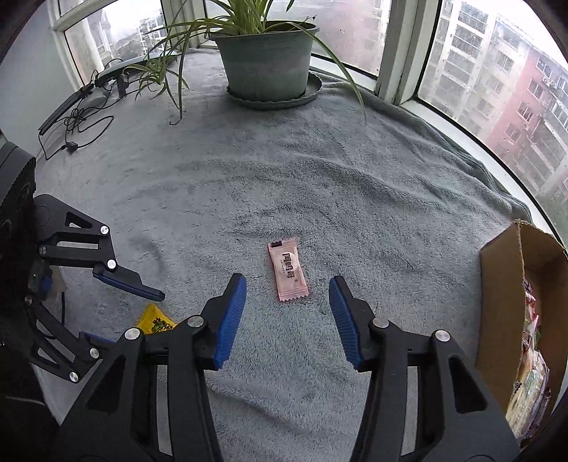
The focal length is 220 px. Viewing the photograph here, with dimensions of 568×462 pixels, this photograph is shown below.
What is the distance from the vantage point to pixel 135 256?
0.171 meters

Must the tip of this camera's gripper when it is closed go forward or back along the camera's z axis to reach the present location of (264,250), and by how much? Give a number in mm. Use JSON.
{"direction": "forward", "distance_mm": 45}

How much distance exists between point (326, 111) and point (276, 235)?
0.199 meters

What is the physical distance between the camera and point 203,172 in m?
0.217

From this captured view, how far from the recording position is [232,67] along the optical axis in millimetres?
229

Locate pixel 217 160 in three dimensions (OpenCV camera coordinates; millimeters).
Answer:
(-74, -70, 224)

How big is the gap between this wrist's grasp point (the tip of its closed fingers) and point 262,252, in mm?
50

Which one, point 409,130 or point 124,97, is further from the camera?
point 124,97

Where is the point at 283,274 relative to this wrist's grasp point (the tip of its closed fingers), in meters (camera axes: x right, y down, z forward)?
(-0.002, 0.001, 0.031)

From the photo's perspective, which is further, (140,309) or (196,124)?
(196,124)

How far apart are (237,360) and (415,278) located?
0.504 feet

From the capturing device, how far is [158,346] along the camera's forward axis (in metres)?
0.063

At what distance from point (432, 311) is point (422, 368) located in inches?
4.27

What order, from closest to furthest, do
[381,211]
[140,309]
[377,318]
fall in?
[377,318]
[140,309]
[381,211]

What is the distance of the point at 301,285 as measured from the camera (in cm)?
15.6

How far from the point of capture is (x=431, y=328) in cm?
13.4

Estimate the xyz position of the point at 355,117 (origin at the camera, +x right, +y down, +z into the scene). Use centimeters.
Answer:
(9.6, -14.6, 26.4)

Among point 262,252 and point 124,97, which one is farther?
point 124,97

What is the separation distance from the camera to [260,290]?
157mm

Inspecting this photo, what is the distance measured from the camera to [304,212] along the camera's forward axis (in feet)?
0.623

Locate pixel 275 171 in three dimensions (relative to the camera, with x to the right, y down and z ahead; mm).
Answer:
(-10, -53, 213)

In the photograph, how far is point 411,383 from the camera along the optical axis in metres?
0.114

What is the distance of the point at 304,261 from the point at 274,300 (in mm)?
38

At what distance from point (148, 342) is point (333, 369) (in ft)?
0.397

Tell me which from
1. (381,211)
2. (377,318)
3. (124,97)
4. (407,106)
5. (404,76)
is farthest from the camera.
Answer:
(124,97)

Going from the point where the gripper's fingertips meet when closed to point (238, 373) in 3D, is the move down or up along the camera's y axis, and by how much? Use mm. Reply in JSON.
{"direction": "down", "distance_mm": 69}

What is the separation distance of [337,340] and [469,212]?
20.7 centimetres
